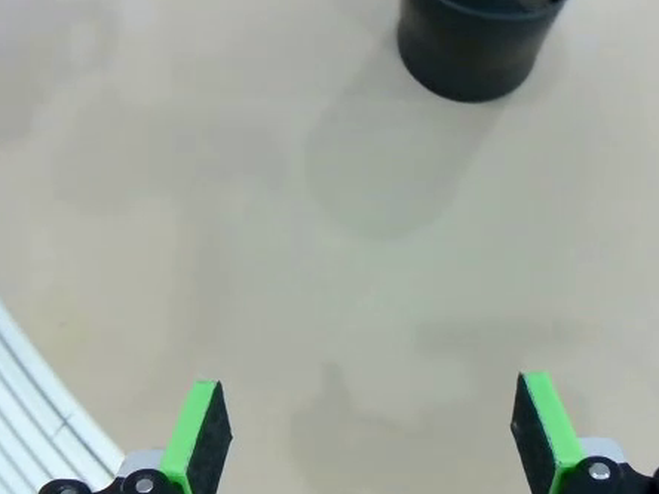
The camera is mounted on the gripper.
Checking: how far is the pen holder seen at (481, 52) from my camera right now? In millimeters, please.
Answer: 229 millimeters
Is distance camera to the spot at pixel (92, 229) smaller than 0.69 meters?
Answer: yes
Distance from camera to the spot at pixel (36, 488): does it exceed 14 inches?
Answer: yes
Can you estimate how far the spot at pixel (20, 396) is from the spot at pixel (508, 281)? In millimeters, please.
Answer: 452 millimeters
